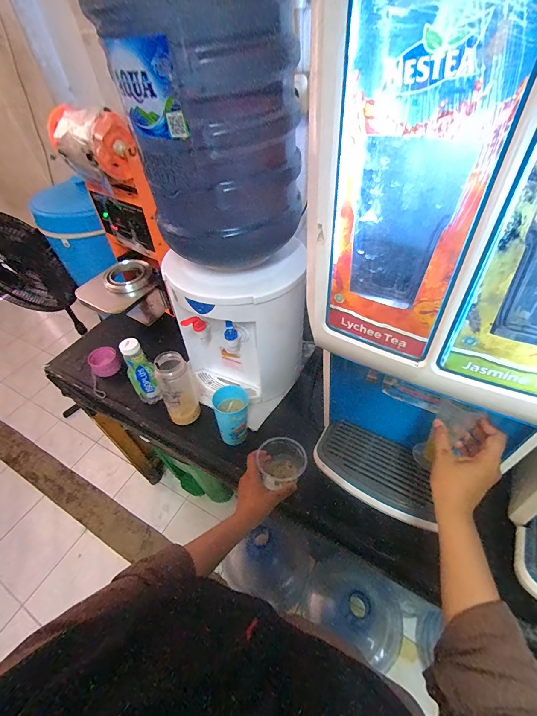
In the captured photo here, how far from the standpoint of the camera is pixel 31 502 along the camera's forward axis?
1.531 m

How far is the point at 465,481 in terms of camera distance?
38.0 cm

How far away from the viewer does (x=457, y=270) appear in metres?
0.251

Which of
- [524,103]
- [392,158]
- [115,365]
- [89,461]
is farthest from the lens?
[89,461]

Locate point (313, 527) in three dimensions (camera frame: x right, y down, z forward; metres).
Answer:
(0.133, 0.507, 0.954)

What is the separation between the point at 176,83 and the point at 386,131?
0.280 metres

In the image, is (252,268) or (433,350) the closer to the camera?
(433,350)

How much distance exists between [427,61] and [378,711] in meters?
0.442

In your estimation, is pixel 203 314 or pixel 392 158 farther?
pixel 203 314

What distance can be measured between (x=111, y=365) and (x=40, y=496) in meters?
1.161

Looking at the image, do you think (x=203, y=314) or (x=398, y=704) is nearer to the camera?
(x=398, y=704)

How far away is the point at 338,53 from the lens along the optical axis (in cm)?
21.0

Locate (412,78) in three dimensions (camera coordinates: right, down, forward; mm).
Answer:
(89, -173, 197)

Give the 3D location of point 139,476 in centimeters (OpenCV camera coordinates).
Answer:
(-63.4, 58.3, 156.7)

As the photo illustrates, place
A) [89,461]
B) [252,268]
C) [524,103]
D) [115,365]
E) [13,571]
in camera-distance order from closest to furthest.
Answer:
[524,103], [252,268], [115,365], [13,571], [89,461]

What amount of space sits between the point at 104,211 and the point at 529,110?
89.8 centimetres

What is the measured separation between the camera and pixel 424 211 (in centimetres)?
23.9

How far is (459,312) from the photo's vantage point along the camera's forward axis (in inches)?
10.65

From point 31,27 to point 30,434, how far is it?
1.777 metres

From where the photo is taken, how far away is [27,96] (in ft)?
3.919

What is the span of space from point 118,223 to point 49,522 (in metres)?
1.405

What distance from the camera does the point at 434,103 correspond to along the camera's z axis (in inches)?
7.81

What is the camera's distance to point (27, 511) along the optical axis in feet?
4.933
